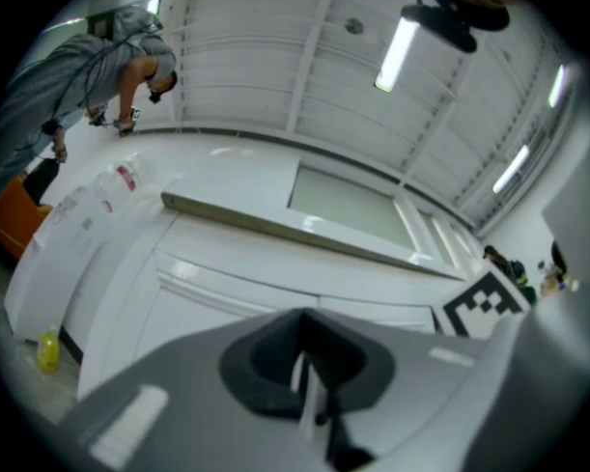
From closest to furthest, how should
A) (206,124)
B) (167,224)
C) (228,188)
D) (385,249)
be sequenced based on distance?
(167,224)
(385,249)
(228,188)
(206,124)

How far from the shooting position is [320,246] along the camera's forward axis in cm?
28.1

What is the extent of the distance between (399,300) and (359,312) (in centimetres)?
11.0

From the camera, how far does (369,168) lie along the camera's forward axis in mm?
2042

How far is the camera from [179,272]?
190 mm

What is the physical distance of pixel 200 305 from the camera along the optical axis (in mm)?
177

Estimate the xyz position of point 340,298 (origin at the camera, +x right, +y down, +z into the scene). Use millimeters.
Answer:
(76, 107, 228)

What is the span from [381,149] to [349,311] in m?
2.555

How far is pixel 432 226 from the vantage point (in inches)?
80.19

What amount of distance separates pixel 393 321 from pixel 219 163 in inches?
68.61

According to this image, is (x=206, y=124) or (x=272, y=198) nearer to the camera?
(x=272, y=198)

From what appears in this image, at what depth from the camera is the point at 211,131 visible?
1815 millimetres

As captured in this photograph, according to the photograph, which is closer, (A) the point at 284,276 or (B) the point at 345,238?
(A) the point at 284,276

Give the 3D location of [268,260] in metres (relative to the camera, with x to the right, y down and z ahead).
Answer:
(-0.044, 0.041, 0.243)

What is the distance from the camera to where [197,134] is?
176.1 cm

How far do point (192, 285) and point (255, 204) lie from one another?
0.173 metres

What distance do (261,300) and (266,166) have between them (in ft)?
5.075

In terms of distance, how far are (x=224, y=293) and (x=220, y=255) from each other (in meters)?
0.066

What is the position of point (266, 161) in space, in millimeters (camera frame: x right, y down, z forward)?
(-332, -841, 1530)

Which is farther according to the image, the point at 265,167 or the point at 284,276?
the point at 265,167

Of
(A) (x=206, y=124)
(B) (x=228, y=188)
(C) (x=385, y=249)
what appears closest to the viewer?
(C) (x=385, y=249)

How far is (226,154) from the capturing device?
1.473 meters

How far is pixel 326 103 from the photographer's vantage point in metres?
1.535
